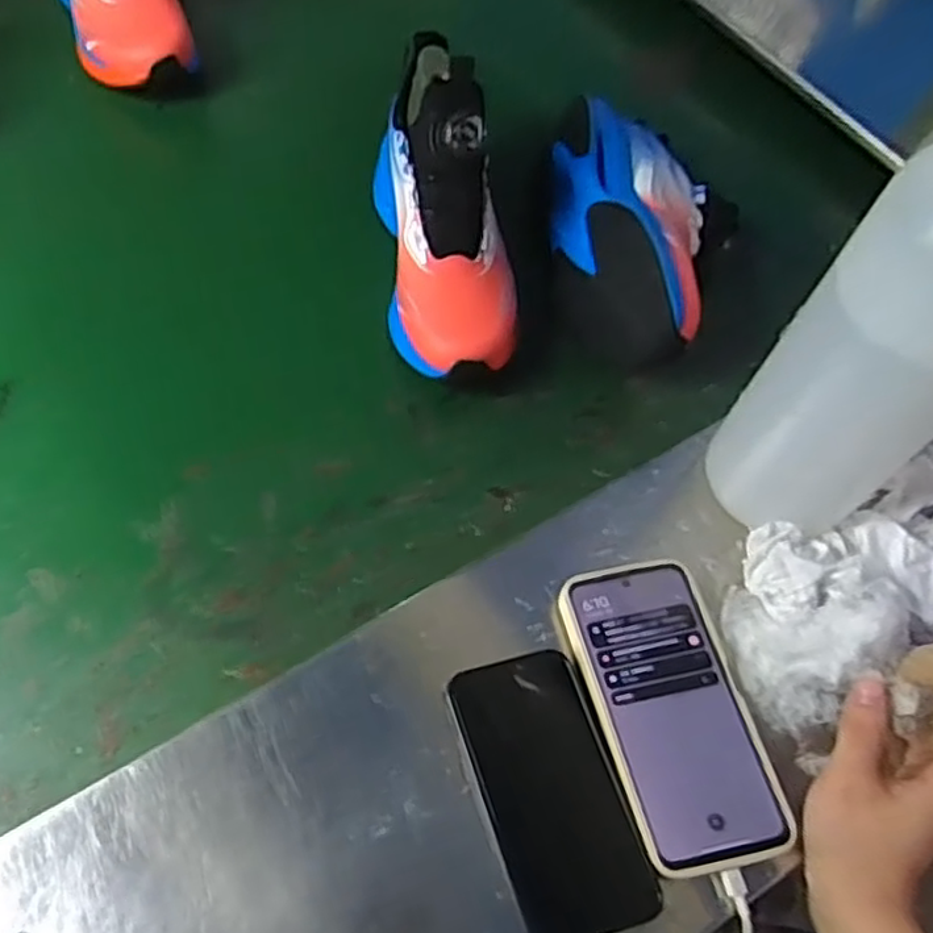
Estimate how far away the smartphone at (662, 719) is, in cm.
44.8
